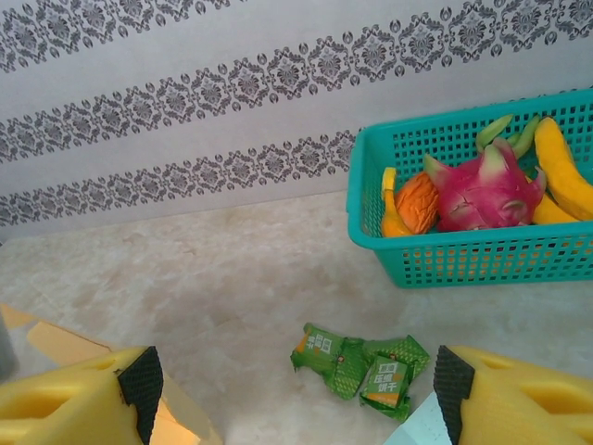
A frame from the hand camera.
Operator: If only the orange fruit at (416, 202) can be moved, which way, right or left, should it go in the camera image to line up with the gripper?
A) right B) left
Robot: B) left
Operator: If only the right half of the picture were blacked out, would the dragon fruit at (482, 190) be mostly blacked out too?
A) no B) yes
Robot: B) yes
